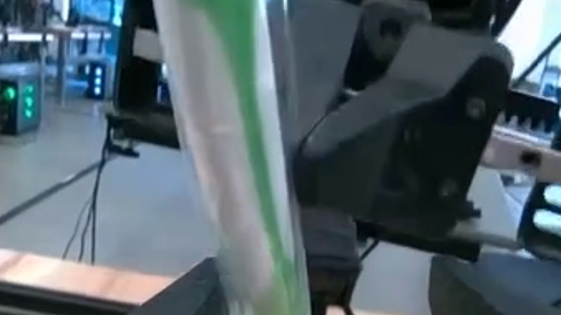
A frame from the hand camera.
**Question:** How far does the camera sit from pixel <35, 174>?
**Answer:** 3703 mm from the camera.

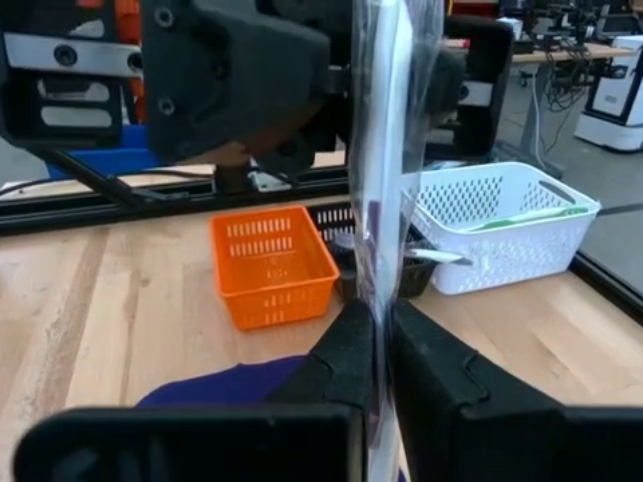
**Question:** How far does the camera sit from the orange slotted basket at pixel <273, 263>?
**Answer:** 520 mm from the camera.

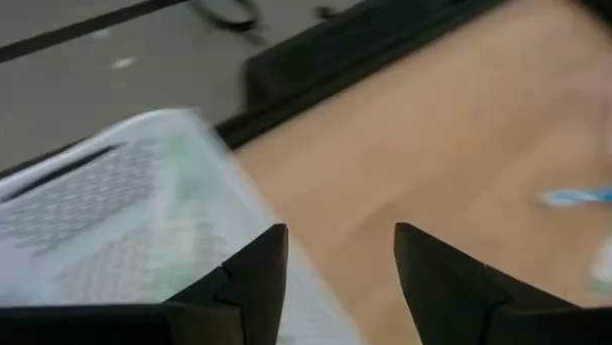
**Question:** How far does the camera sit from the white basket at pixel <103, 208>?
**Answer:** 222 mm from the camera.

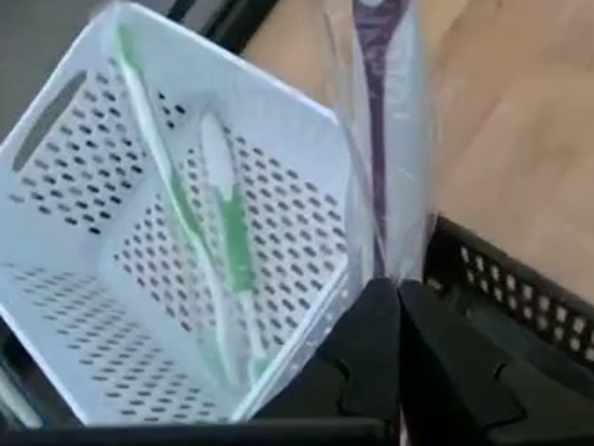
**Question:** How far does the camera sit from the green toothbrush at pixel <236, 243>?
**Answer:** 308 mm from the camera.

